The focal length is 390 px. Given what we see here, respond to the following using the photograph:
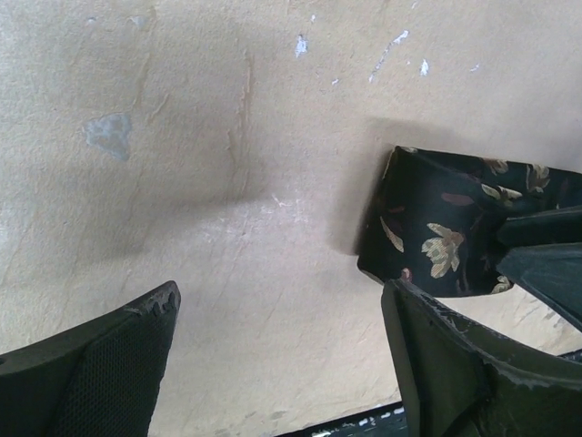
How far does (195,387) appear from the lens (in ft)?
0.675

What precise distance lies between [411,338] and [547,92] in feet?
0.700

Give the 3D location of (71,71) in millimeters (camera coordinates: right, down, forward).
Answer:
(-75, -50, 136)

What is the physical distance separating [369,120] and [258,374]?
0.151 metres

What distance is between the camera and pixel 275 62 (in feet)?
0.540

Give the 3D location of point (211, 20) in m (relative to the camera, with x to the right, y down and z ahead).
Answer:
(-0.030, -0.075, 0.149)

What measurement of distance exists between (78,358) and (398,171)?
148 millimetres

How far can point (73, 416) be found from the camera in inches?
3.22

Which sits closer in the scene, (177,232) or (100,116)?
(100,116)

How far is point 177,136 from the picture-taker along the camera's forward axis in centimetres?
15.8

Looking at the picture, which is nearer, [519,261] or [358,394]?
[519,261]

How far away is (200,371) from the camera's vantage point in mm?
203

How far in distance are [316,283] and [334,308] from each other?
0.024 metres

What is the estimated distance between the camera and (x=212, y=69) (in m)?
0.155

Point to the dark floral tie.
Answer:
(440, 228)

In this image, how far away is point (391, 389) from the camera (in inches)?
11.12

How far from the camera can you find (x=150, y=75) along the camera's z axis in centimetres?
14.7

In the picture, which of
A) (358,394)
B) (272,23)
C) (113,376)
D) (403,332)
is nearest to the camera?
(113,376)
